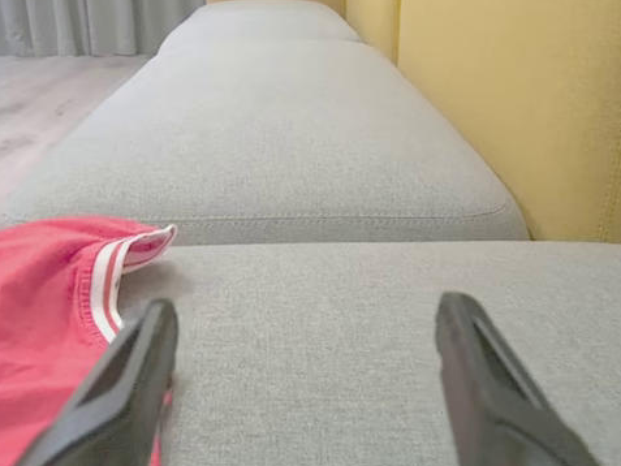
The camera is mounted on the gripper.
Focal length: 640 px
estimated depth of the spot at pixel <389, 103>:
924 mm
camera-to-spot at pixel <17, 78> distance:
2963 mm
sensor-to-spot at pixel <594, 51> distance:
590 mm
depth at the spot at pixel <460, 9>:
1035 mm
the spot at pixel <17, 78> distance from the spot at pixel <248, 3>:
1204 mm
